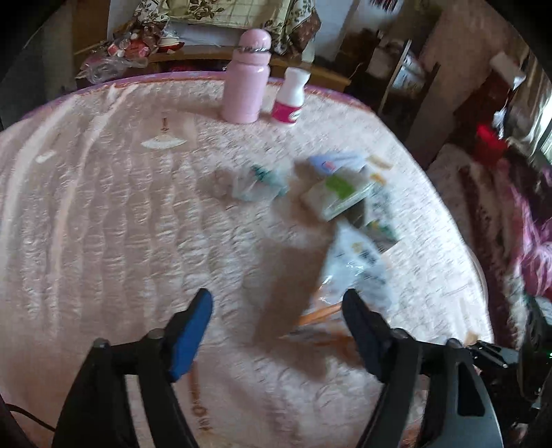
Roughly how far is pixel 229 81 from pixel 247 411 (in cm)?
39.7

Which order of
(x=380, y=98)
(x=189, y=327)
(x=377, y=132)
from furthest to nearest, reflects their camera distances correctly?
1. (x=380, y=98)
2. (x=377, y=132)
3. (x=189, y=327)

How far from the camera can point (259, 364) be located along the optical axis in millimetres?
145

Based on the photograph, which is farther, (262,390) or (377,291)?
(377,291)

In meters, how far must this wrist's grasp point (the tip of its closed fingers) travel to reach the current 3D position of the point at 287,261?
0.073

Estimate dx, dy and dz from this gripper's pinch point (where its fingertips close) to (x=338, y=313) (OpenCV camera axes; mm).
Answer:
(47, 23, 16)

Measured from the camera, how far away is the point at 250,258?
0.194 m

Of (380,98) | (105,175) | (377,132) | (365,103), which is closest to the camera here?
(105,175)

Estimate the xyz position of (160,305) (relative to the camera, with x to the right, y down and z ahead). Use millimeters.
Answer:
(-95, 57, 150)

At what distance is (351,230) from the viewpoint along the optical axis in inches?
7.55

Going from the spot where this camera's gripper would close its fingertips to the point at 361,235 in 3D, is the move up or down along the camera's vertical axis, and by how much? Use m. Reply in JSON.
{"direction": "up", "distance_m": 0.036}

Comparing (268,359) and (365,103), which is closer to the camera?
(268,359)

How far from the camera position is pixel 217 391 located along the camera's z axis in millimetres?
125

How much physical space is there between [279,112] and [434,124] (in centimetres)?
161.1

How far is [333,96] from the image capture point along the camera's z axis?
552mm

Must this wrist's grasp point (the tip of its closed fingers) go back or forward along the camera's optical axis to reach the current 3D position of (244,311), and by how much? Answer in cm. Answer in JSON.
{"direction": "forward", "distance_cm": 3.6}

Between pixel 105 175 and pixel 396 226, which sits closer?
pixel 105 175

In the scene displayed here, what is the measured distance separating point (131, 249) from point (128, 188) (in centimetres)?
8.3

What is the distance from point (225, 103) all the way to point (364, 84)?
56.48 inches

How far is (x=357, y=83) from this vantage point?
1.208 m

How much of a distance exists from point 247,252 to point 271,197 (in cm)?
7.6

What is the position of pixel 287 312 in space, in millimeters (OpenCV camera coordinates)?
(11, 65, 174)

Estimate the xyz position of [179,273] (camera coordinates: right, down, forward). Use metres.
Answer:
(-0.083, 0.032, 0.169)

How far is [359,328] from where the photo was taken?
8.7 cm

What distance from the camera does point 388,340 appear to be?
6.9 cm

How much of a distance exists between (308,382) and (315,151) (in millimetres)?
317

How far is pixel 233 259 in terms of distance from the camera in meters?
0.189
